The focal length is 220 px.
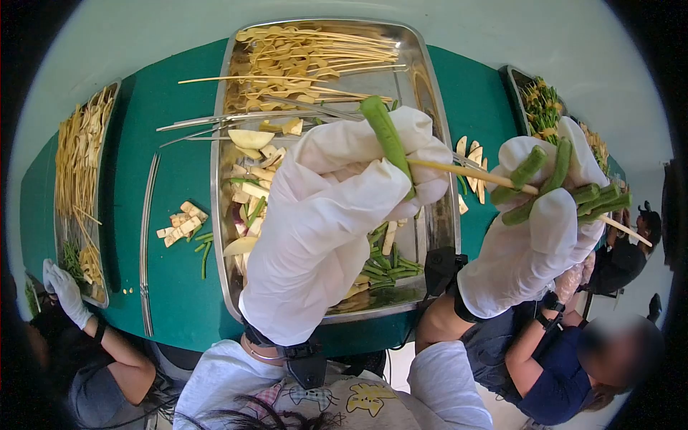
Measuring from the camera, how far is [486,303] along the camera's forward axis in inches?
5.57

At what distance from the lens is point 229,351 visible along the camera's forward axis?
0.717 feet

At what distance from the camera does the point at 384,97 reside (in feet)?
1.068

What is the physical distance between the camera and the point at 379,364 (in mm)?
448

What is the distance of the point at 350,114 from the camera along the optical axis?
0.290 meters

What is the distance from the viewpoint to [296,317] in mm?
126

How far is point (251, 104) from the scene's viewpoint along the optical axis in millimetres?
286
